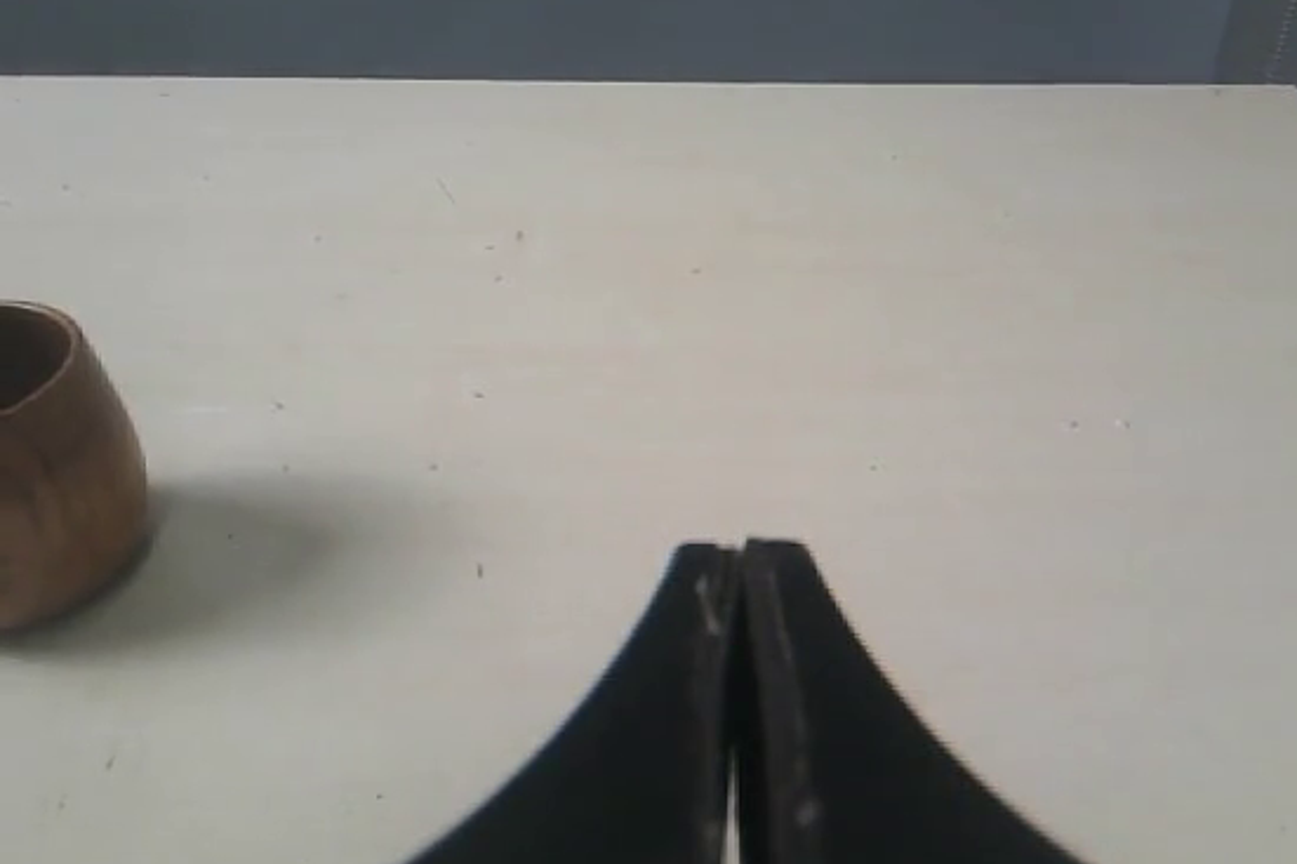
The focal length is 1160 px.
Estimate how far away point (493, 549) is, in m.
0.36
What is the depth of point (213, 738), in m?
0.30
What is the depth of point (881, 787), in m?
0.07
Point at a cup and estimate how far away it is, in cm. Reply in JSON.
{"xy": [60, 469], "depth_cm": 30.7}
